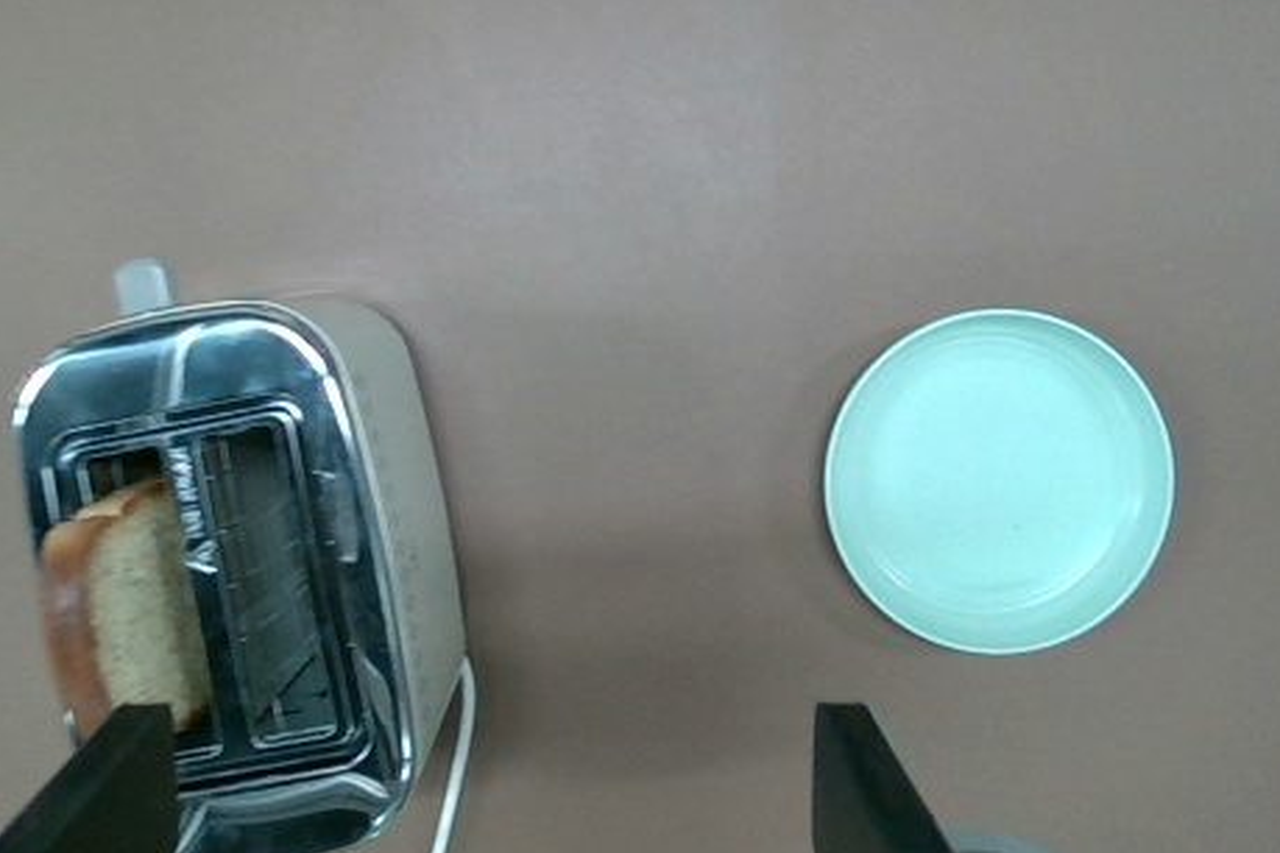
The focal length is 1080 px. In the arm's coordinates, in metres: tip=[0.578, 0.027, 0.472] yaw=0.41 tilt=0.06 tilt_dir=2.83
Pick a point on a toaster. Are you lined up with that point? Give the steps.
Toaster: pixel (283, 425)
Spot straight below the gripper: (590, 380)
Error right in the picture ≈ -0.128 m
Error up in the picture ≈ 0.002 m
Picture right, in the arm's axes = (cos(yaw), sin(yaw)) = (cos(0.41), sin(0.41)) = (0.917, 0.399)
Picture up, in the arm's axes = (-sin(yaw), cos(yaw)) = (-0.399, 0.917)
Move = error right · picture right + error up · picture up = -0.128 · (0.917, 0.399) + 0.002 · (-0.399, 0.917) = (-0.118, -0.049) m
New position = tip + move = (0.578, 0.027) + (-0.118, -0.049) = (0.460, -0.022) m
Distance to move = √((-0.118)² + (-0.049)²) = 0.128 m
Lined up (within 0.02 m)? 0.128 ≥ 0.02, so no
